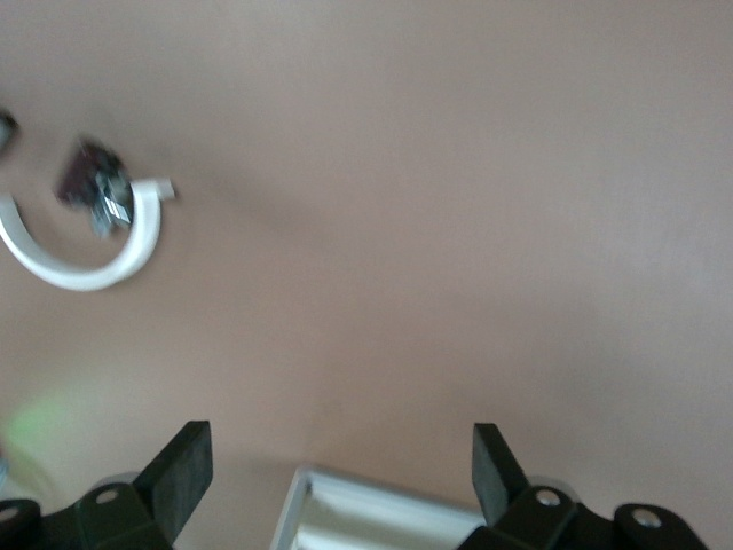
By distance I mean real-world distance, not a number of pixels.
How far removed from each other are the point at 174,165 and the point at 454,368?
330 mm

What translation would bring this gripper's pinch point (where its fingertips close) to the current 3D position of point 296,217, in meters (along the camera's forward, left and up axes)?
(0.249, 0.059, 0.121)

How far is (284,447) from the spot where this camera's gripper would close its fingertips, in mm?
352

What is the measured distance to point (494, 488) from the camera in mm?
124

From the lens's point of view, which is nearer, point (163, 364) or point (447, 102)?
point (447, 102)

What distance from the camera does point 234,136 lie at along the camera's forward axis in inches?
15.75

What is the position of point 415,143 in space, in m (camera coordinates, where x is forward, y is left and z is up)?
(0.385, -0.039, 0.118)

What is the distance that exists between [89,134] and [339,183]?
9.52 inches

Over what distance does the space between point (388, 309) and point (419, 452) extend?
0.529ft

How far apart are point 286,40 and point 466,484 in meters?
0.466

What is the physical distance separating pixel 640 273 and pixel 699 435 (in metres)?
0.180

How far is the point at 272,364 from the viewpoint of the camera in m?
0.458

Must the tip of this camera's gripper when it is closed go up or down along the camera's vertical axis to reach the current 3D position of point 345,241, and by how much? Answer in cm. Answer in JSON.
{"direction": "up", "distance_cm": 9.8}

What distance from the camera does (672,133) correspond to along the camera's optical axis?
361 millimetres

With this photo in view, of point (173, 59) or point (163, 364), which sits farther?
point (163, 364)

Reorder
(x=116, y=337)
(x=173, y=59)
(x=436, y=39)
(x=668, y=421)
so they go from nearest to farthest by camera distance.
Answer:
(x=436, y=39), (x=173, y=59), (x=668, y=421), (x=116, y=337)

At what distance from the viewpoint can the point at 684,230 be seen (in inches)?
14.95

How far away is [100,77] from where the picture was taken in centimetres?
39.9

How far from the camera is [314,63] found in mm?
376

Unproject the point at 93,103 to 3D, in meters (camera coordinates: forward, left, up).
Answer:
(0.406, 0.255, 0.163)

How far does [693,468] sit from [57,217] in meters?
0.682

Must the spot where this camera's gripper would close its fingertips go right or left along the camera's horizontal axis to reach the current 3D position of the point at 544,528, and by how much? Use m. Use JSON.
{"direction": "right", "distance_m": 0.048}

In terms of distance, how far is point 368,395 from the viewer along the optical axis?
1.496ft

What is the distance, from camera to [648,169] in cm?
37.0

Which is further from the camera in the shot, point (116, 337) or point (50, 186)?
point (116, 337)

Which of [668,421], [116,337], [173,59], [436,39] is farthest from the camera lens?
[116,337]

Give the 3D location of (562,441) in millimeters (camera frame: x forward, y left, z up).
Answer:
(446, -195, -164)
